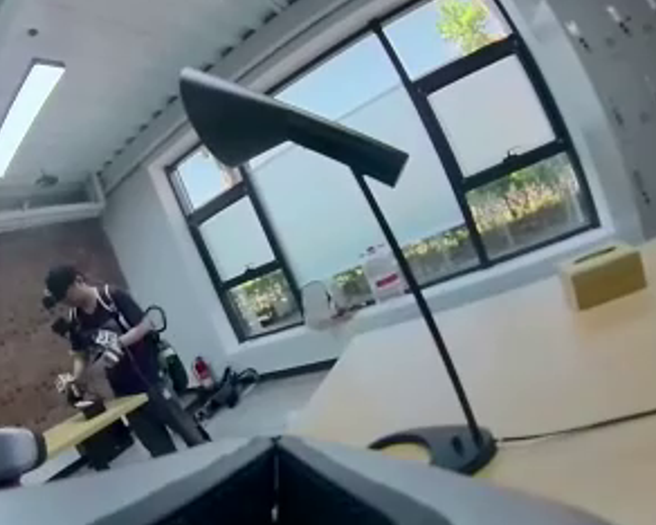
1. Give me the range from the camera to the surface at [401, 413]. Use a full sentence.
The surface at [401, 413] sits 0.59 meters from the camera.
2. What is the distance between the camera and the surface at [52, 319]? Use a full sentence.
The distance between the lens and the surface at [52, 319] is 2.77 meters.
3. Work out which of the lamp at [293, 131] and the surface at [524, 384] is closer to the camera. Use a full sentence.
Comparing the lamp at [293, 131] with the surface at [524, 384], the nearer to the camera is the lamp at [293, 131].
